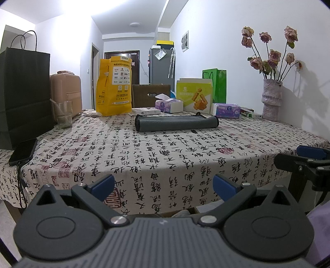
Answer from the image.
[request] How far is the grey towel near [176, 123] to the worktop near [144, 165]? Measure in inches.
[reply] The segment joining the grey towel near [176, 123] and the worktop near [144, 165] has a length of 9.9 inches.
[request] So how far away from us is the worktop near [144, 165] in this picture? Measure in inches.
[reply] In this image, the depth of the worktop near [144, 165] is roughly 11.0 inches.
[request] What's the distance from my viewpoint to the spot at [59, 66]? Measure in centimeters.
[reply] The camera is separated from the spot at [59, 66] by 201.0 centimeters.
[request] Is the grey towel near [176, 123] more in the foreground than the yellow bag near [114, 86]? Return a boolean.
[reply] True
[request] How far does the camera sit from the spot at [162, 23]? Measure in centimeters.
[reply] In camera coordinates, the spot at [162, 23] has a depth of 310.6 centimeters.
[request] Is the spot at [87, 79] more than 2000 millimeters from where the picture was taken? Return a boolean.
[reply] True
